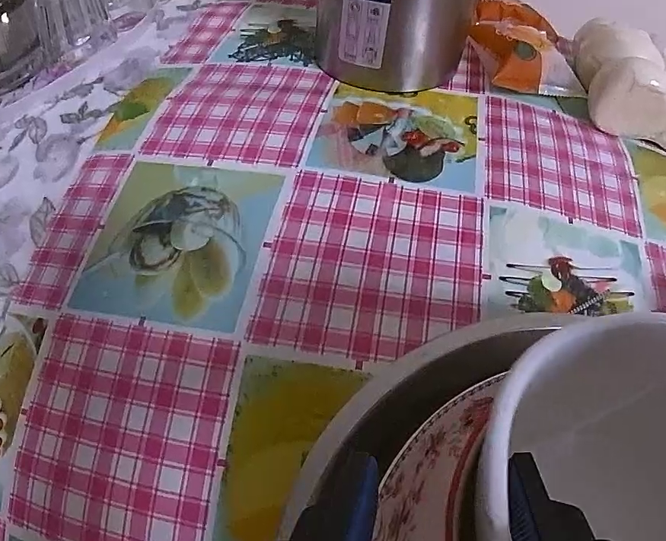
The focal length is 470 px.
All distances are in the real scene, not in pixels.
The spot at <101, 494> lies at a distance from the spot at <618, 282> of about 33.2 cm.
The camera sees the spot at <289, 160> at a depth of 31.4 cm.
From where the picture was taken, the spot at <618, 282> is about 26.5 cm away.
The Euclidean distance from the spot at <289, 160> to the spot at <605, 456> measures 26.0 cm.
